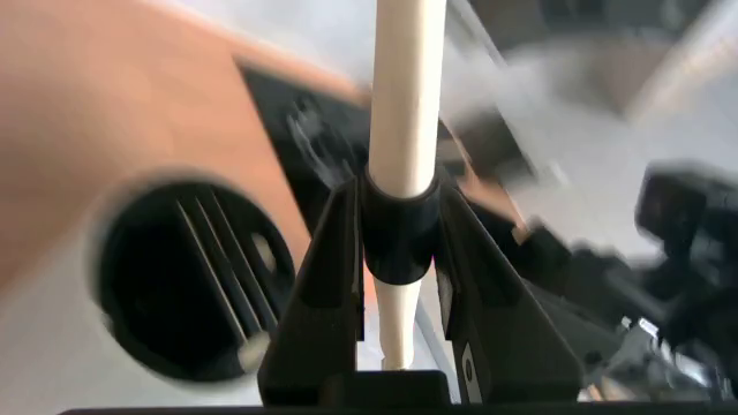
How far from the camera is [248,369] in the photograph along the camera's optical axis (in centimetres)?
23.2

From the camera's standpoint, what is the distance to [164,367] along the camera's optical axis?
0.652 ft

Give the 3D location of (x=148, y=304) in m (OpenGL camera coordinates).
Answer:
(-0.122, -0.053, -0.205)

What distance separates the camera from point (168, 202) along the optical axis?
23.3cm

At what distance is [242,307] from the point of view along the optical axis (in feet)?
0.807

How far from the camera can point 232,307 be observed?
0.240 metres

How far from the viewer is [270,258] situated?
28.1 cm

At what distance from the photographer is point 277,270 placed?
0.923 feet

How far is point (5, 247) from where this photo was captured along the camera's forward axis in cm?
22.9

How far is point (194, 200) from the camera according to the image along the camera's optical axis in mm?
246
